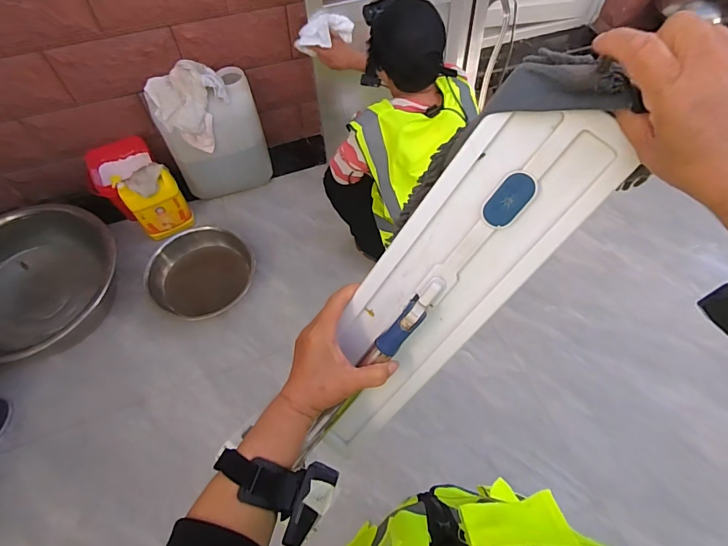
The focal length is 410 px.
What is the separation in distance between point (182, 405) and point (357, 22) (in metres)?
1.436

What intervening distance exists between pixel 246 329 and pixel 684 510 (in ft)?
4.847

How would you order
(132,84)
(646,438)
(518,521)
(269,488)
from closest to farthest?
(518,521)
(269,488)
(646,438)
(132,84)

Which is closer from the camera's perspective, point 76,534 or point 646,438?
point 76,534

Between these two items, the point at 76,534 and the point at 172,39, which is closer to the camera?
the point at 76,534

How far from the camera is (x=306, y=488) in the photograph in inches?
14.58

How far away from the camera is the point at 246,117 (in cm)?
156.2

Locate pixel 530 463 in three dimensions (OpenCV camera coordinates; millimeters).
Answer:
(513, 589, 1259)

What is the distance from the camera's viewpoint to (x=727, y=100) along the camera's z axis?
9.22 inches

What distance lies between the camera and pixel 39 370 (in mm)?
1364

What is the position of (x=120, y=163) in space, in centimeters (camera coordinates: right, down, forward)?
(-99.5, -44.6, 166.7)

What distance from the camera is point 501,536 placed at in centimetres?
27.6

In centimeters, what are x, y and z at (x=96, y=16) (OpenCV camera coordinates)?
(-84.3, -80.8, 128.6)

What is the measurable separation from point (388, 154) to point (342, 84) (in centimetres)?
51.6

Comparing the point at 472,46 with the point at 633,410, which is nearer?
the point at 633,410

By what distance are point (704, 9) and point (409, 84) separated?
6.608 ft

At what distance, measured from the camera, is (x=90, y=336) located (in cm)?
145.0

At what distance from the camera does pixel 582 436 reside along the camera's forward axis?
1319mm

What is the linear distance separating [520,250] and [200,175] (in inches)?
61.41

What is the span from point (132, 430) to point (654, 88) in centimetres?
162.6

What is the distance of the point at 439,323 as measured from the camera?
0.408 metres

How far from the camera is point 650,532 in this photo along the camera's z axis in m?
1.182

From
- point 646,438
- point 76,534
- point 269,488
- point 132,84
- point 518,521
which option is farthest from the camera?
point 132,84
